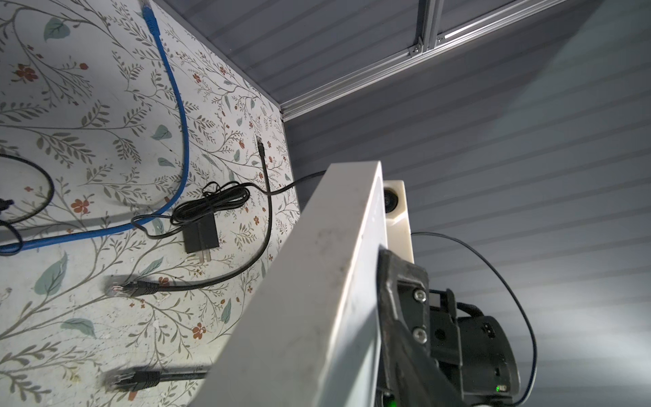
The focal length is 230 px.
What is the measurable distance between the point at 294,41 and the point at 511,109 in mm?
560

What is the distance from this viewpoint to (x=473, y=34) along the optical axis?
60.1cm

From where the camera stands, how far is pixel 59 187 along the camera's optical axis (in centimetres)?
20.2

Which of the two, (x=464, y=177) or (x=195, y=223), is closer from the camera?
(x=195, y=223)

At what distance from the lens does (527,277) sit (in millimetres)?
552

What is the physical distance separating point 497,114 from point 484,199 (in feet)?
0.679

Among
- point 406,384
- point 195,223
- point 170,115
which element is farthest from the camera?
point 170,115

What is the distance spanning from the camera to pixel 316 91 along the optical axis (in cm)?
72.0

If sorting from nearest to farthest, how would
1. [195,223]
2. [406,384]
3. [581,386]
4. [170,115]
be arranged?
[406,384] < [195,223] < [170,115] < [581,386]

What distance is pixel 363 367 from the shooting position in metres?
0.076

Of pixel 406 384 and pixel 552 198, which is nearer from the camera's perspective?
pixel 406 384

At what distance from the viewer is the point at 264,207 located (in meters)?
0.499

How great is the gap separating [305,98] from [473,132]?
49.3 cm

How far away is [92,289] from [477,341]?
1.113 feet

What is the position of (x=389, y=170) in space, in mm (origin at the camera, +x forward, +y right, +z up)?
(665, 185, 92)

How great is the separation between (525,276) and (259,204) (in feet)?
2.133

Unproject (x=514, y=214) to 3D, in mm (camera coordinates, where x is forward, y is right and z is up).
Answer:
(565, 468, -25)

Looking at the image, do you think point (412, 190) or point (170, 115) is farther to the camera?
point (412, 190)

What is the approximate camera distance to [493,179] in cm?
58.2

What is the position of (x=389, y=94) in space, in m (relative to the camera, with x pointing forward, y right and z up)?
(0.673, 0.189, 0.302)

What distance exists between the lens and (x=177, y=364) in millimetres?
260

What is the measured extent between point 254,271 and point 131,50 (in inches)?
13.71

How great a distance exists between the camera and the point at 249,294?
15.41 inches
